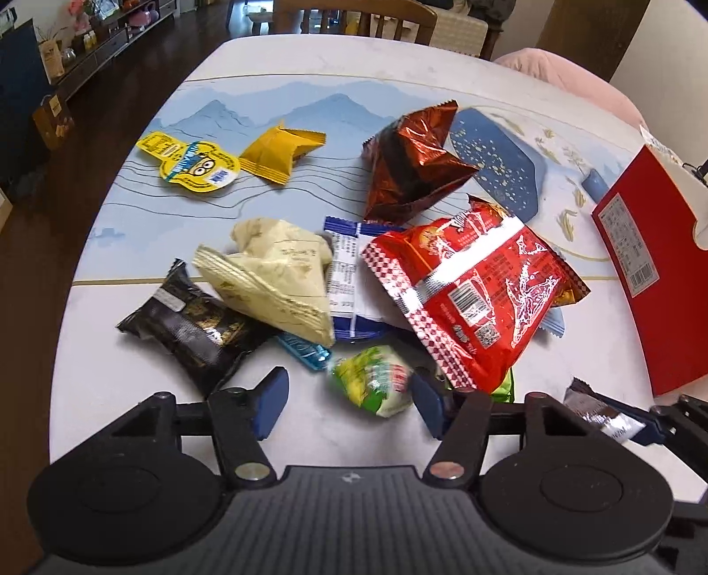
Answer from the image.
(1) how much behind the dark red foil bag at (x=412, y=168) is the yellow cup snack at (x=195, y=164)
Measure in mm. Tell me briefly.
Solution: Something like 40 millimetres.
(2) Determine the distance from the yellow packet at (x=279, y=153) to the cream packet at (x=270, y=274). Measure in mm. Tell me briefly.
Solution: About 131 millimetres, straight-line.
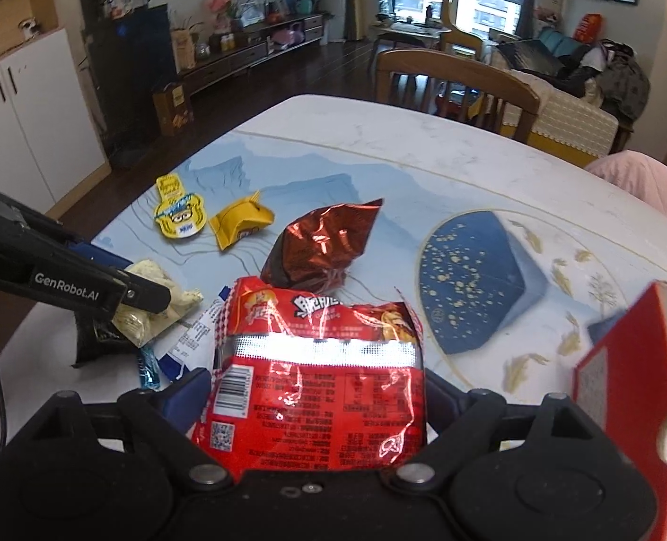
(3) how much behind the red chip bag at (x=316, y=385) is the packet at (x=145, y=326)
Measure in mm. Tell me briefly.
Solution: Something like 82 millimetres.
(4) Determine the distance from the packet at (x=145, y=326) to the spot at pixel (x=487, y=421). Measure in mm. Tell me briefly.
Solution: About 195 millimetres, straight-line.
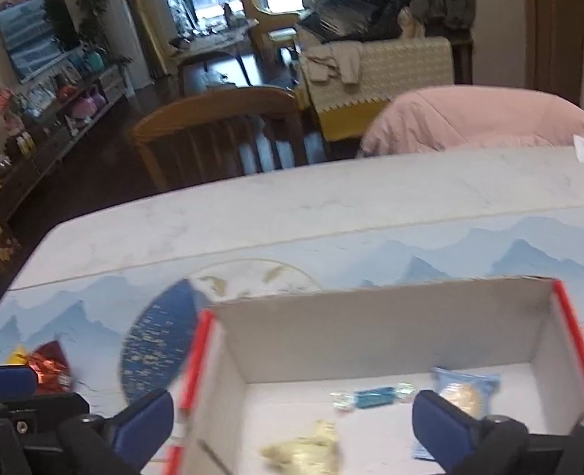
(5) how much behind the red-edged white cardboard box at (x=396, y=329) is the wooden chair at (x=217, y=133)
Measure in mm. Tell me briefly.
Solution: Something like 846 millimetres.
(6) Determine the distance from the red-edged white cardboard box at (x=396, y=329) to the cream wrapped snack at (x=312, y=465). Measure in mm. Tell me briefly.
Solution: About 126 millimetres, straight-line.
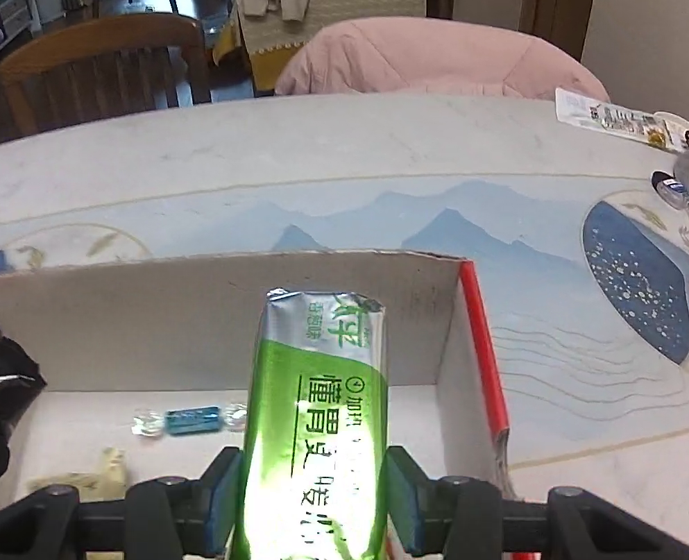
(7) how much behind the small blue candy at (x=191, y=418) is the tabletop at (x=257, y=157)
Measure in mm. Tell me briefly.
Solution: Something like 211 millimetres.
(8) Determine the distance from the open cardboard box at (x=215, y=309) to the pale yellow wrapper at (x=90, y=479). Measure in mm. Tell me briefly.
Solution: About 114 millimetres, straight-line.
